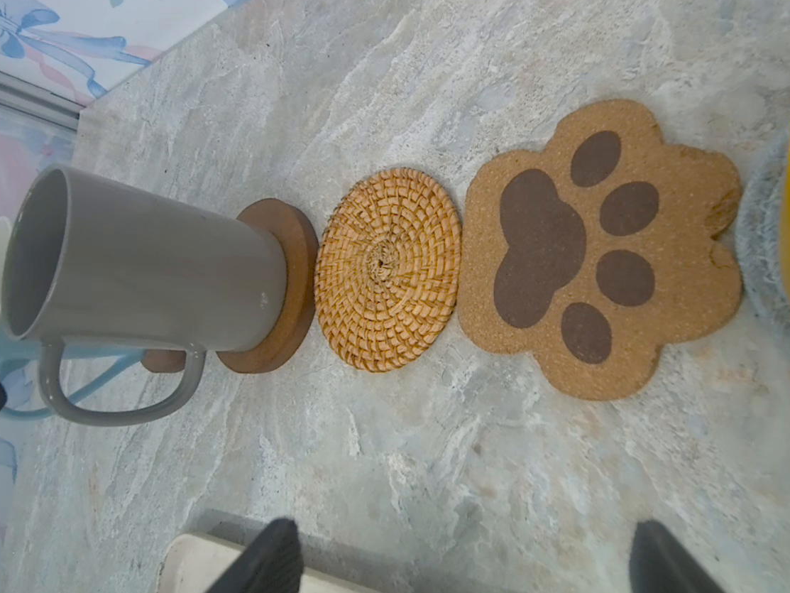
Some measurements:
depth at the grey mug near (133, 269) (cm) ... 22.6
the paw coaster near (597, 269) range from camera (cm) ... 19.6
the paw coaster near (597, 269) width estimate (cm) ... 12.5
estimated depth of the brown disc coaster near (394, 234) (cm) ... 26.5
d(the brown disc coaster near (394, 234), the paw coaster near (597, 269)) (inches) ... 4.6
